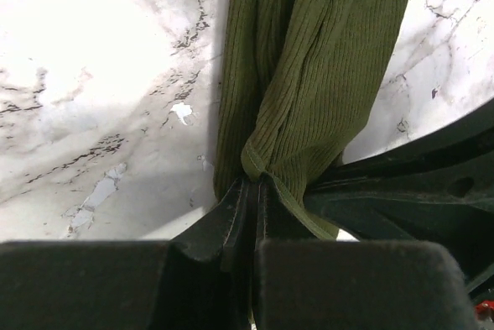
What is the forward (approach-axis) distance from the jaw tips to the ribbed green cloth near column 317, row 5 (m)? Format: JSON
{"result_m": 0.032}
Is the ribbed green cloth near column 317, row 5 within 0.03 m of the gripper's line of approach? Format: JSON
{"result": false}
